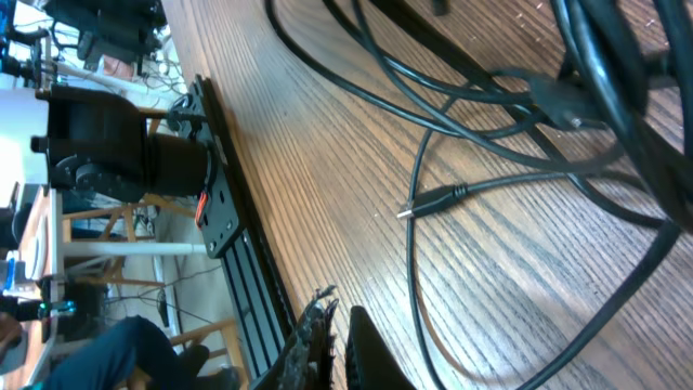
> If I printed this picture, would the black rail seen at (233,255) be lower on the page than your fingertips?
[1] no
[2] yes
1
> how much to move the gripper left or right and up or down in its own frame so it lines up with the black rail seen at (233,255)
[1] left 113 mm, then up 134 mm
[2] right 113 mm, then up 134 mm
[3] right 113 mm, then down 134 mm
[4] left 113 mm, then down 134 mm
4
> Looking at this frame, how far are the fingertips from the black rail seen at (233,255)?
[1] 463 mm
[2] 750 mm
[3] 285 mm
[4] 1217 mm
3
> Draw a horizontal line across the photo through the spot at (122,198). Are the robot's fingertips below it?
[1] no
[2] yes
2
